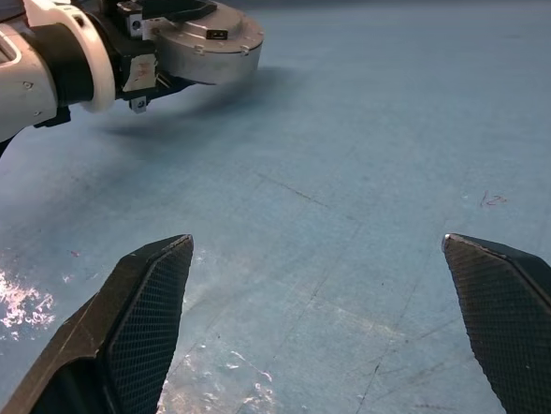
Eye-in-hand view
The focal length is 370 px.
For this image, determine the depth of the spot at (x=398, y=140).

I'd estimate 24.0 cm.

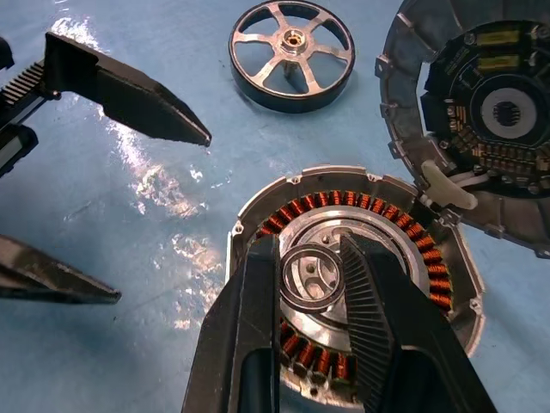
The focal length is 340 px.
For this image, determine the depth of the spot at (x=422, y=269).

I'd estimate 13.4 cm.

